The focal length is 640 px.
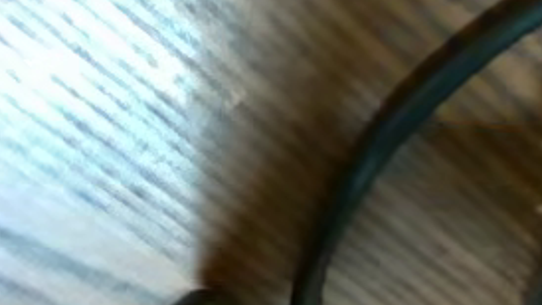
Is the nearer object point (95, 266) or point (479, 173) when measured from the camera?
point (479, 173)

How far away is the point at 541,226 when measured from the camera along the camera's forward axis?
0.273 feet

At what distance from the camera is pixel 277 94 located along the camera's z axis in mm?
80

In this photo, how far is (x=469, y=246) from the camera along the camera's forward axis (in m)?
0.087

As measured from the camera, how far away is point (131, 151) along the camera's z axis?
0.290 feet

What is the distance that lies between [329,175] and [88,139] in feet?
0.104

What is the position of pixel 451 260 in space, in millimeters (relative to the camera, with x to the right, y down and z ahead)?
(25, 15, 89)

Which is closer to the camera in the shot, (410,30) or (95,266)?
(410,30)

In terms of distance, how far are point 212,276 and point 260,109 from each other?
30mm

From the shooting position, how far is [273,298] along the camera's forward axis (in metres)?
0.099

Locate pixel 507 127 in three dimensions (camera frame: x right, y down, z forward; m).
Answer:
(0.029, -0.003, 0.076)

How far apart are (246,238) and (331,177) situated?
1.7 cm

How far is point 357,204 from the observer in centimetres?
8.6

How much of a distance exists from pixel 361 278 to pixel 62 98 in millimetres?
47

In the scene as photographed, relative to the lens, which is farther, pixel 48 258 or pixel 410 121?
pixel 48 258

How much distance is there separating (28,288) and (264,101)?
0.051 m

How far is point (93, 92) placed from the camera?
0.277ft

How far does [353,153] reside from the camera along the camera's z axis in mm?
82

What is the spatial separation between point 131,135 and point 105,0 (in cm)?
1.8

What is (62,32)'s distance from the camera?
0.264ft

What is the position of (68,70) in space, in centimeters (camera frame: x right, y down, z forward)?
(-2.4, -1.0, 8.3)
